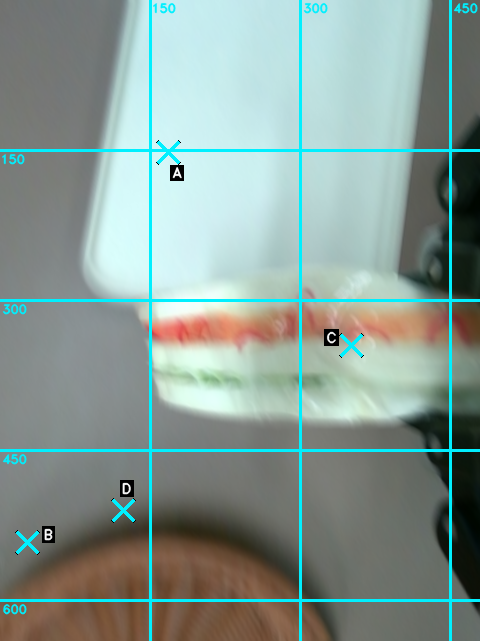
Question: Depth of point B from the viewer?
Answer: 14.1 inches or so.

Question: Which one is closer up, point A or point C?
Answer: It's point C.

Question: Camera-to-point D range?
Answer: Its depth is about 14.5 inches.

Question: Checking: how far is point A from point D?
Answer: It's about 11.8 inches.

